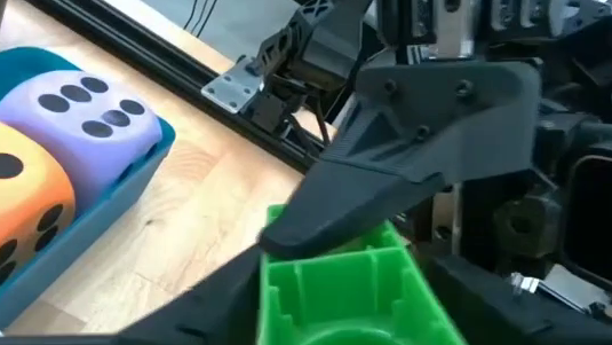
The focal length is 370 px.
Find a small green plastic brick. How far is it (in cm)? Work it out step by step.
Position in the image: (358, 335)
Edges: (261, 307), (442, 307)
Size in the image = 442 - 261 = 181 px
True size ≈ 3.2 cm
Distance from the camera = focal length × true size / size in the image = 370 × 3.2 / 181 = 6.5 cm
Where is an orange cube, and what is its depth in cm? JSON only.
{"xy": [5, 195], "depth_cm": 16.6}
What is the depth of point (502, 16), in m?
0.117
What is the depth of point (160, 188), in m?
0.331
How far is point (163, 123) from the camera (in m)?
0.273
